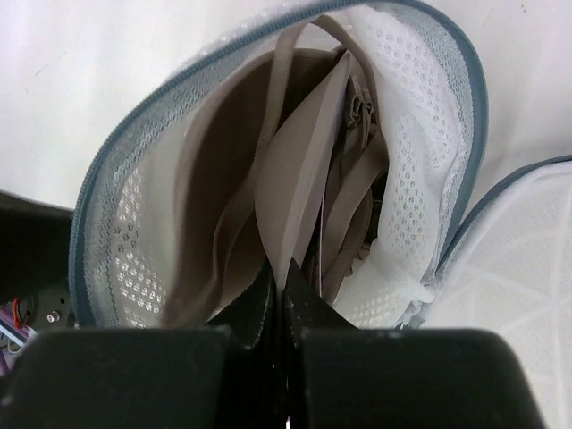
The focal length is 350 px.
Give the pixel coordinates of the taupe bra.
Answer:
[295,161]

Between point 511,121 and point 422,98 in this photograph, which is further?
point 511,121

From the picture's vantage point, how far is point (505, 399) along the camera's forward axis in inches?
1.17

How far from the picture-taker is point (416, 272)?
0.174 meters

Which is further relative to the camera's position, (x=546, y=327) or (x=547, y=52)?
(x=546, y=327)

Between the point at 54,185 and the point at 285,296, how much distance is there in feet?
1.019

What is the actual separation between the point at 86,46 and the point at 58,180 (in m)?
0.121

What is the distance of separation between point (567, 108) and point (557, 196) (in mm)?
45

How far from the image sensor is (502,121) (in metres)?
0.187

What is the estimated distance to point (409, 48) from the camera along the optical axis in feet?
0.465

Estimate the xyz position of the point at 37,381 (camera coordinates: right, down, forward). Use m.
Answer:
(-0.022, 0.015, 0.031)

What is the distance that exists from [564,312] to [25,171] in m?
0.440

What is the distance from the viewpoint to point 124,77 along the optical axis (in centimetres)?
27.1

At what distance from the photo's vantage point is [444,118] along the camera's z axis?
15.1cm

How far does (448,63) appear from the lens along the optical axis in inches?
5.70

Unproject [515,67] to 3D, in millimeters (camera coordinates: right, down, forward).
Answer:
(121, -77, 180)

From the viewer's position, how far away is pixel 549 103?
178 mm

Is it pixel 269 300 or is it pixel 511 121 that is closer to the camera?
pixel 269 300
